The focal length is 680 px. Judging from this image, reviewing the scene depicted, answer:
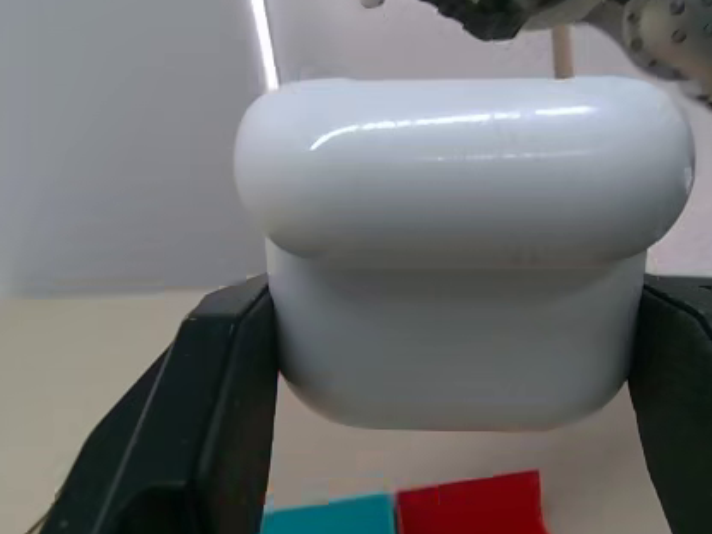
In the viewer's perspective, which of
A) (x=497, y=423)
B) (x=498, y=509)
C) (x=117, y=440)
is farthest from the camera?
(x=498, y=509)

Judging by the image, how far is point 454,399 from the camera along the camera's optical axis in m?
0.09

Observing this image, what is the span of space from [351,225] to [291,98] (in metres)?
0.02

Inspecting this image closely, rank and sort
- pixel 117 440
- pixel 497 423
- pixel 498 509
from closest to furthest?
1. pixel 117 440
2. pixel 497 423
3. pixel 498 509

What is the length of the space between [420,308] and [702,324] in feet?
0.11

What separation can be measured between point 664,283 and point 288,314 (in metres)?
0.05

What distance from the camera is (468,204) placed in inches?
2.89

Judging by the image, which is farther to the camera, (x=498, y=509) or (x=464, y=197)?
(x=498, y=509)

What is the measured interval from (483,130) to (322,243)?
22 mm

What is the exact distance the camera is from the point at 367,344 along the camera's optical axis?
0.09 metres

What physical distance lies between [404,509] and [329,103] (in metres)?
0.28

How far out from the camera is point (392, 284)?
8.6 cm

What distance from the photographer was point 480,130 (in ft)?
0.24

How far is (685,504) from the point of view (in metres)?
0.07

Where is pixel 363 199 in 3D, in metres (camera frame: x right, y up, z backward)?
(0.001, 0.007, -0.074)

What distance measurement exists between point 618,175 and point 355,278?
0.03 m

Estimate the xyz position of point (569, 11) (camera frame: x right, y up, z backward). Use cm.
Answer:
(7.8, 9.4, -24.4)

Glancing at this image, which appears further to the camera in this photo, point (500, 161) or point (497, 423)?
point (497, 423)

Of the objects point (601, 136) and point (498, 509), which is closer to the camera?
point (601, 136)

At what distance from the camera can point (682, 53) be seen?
0.898ft

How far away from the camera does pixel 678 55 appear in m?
0.28

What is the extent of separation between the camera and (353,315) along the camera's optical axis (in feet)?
0.29

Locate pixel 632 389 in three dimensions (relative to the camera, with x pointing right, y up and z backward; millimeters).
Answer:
(38, -17, -93)
